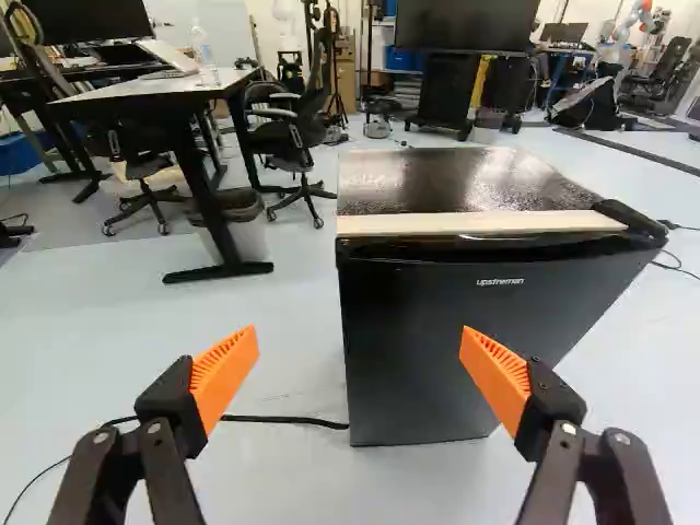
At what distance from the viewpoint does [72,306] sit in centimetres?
120.2

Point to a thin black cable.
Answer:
(284, 419)

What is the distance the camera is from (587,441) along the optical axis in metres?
0.102

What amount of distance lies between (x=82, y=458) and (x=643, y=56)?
8.723 m

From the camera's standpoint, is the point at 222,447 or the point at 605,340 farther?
the point at 605,340

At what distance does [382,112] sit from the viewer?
396.7 centimetres

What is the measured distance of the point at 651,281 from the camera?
145.4cm

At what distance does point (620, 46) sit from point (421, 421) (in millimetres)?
5600

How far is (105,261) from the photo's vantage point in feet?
4.790

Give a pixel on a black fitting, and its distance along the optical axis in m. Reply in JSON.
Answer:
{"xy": [626, 214], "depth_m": 0.381}

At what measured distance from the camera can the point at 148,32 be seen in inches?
53.26

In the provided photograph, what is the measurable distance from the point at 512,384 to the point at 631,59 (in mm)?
8367

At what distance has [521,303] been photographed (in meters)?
0.415

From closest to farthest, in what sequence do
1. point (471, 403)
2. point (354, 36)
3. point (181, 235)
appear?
point (471, 403) → point (181, 235) → point (354, 36)

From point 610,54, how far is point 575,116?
33.94 inches

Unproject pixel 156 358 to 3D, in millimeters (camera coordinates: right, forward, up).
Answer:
(-806, 1025, -333)

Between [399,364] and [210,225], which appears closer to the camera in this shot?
[399,364]

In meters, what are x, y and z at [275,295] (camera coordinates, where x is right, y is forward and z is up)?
(-0.424, 1.302, -0.108)

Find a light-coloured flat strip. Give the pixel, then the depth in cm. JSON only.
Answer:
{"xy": [480, 222], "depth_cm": 37.8}

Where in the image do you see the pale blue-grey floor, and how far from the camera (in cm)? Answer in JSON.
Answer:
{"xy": [275, 481], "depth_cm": 75.2}

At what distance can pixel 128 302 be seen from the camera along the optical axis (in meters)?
1.238
